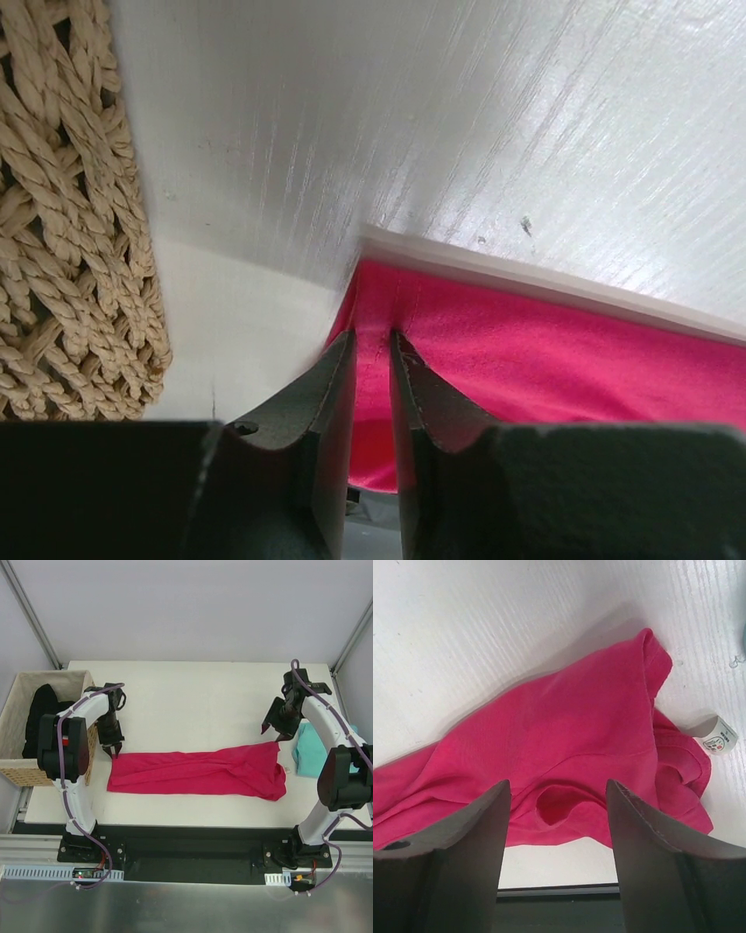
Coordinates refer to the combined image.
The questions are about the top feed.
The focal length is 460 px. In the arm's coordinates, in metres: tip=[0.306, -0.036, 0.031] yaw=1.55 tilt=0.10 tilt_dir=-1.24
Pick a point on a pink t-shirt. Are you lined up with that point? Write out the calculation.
Pink t-shirt: at (560, 363)
Where the gripper would land: (374, 308)
Offset right in the picture ≈ 0.067 m
Offset up in the picture ≈ -0.016 m
Picture right, in the arm's axes = (cos(yaw), sin(yaw)) = (cos(1.55), sin(1.55)) = (0.021, 1.000)
Picture up, in the arm's axes = (-sin(yaw), cos(yaw)) = (-1.000, 0.021)
Move = offset right × picture right + offset up × picture up = 0.067 × (0.021, 1.000) + (-0.016) × (-1.000, 0.021) = (0.017, 0.067) m
Goal = tip + move = (0.306, -0.036) + (0.017, 0.067) = (0.323, 0.031) m
Length of the move = √(0.017² + 0.067²) = 0.069 m
Lined up (within 0.02 m)? 0.069 ≥ 0.02, so no
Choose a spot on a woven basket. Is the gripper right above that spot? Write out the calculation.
Woven basket: at (70, 233)
Where the gripper would land: (374, 308)
Offset right in the picture ≈ -0.066 m
Offset up in the picture ≈ 0.056 m
Picture right, in the arm's axes = (cos(yaw), sin(yaw)) = (cos(1.55), sin(1.55)) = (0.021, 1.000)
Picture up, in the arm's axes = (-sin(yaw), cos(yaw)) = (-1.000, 0.021)
Move = offset right × picture right + offset up × picture up = -0.066 × (0.021, 1.000) + 0.056 × (-1.000, 0.021) = (-0.057, -0.065) m
Goal = tip + move = (0.306, -0.036) + (-0.057, -0.065) = (0.249, -0.101) m
Length of the move = √((-0.057)² + (-0.065)²) = 0.086 m
Lined up (within 0.02 m)? 0.086 ≥ 0.02, so no
